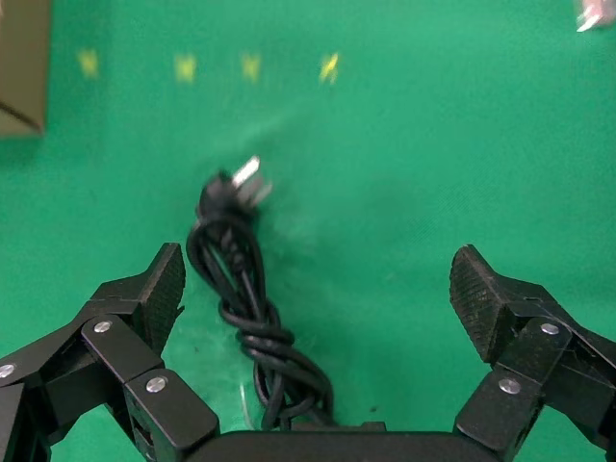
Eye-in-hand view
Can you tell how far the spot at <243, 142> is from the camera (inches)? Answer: Depth: 10.1in.
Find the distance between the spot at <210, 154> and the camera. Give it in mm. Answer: The depth is 258mm.
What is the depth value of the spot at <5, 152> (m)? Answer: Depth: 0.267m.
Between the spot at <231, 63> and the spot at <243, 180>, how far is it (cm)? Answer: Approximately 8.2cm.
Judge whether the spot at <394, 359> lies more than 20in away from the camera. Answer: no
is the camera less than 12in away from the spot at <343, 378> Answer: yes
